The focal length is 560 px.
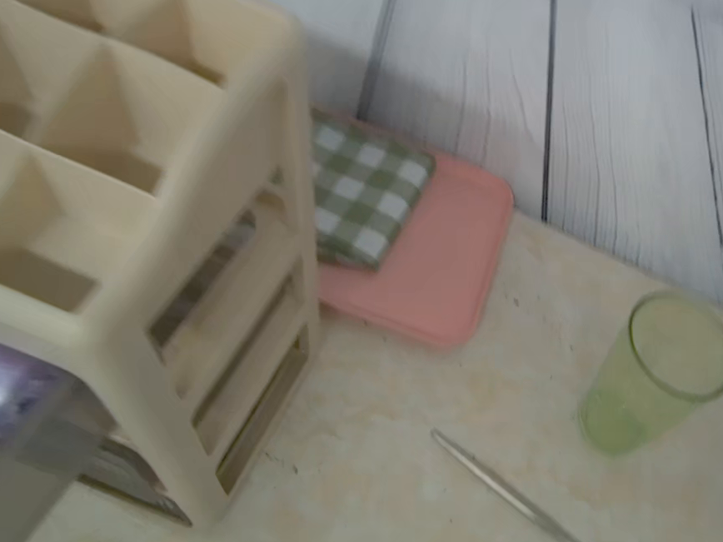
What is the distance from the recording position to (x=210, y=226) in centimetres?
25.4

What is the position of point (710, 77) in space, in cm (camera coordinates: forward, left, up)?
(42.0, -29.3, 15.5)

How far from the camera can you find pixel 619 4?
427 mm

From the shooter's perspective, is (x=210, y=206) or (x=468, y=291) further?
(x=468, y=291)

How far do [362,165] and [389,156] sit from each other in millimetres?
30

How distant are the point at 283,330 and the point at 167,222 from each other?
170 mm

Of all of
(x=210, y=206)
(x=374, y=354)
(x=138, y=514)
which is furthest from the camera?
(x=374, y=354)

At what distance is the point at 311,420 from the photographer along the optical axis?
0.46 metres

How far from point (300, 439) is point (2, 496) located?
8.79 inches

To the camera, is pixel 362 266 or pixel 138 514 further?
pixel 362 266

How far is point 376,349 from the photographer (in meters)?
0.49

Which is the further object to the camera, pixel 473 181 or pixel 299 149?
pixel 473 181

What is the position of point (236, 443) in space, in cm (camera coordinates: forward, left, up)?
(41.3, 7.8, -10.9)

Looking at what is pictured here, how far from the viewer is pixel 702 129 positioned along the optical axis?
17.47 inches

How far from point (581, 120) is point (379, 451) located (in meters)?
0.33

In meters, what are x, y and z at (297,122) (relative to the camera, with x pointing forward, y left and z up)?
(0.286, 0.027, 0.066)

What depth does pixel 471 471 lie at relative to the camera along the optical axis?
43.6 cm

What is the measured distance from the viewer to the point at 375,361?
0.49 m

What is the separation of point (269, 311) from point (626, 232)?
1.246ft

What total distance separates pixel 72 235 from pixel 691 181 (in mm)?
476

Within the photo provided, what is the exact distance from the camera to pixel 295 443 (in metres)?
0.45

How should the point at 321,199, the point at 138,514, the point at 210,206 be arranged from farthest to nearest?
the point at 321,199, the point at 138,514, the point at 210,206

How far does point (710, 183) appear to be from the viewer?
0.47 meters
